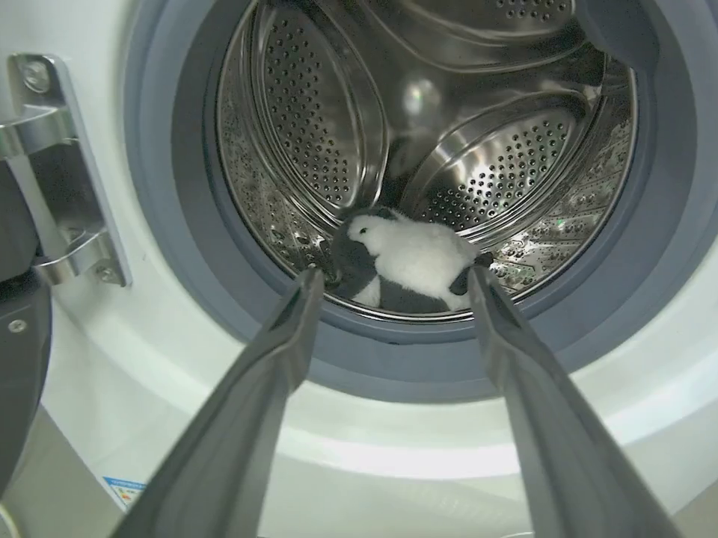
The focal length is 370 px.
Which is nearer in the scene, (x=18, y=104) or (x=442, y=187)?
(x=18, y=104)

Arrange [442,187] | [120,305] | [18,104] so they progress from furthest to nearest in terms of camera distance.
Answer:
[442,187] > [120,305] > [18,104]

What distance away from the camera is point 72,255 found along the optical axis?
23.0 centimetres

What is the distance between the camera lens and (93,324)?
0.920 ft

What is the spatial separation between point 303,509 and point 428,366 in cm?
23.1

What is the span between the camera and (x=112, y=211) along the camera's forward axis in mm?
238

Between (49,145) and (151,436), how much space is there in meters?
0.264

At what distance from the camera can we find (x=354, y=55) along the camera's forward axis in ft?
1.652

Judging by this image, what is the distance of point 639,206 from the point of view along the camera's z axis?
0.212 metres

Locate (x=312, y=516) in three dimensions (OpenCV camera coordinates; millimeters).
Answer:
(-52, 272, 406)

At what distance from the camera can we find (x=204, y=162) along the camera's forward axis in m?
0.263

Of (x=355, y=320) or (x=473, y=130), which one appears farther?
(x=473, y=130)

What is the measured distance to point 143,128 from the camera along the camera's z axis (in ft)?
0.654

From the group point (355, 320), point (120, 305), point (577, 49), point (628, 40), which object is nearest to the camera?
point (628, 40)

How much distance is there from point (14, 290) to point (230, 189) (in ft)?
0.486

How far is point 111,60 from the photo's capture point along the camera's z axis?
7.33 inches

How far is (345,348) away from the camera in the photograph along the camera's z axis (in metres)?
0.316

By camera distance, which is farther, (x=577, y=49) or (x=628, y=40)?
(x=577, y=49)

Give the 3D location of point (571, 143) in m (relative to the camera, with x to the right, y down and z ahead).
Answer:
(0.325, -0.193, 0.519)

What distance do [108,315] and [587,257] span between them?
1.178 feet

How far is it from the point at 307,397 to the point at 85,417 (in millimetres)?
202

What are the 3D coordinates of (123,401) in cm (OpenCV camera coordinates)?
(-19.5, 11.0, 32.0)

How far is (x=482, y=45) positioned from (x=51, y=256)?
1.690 ft
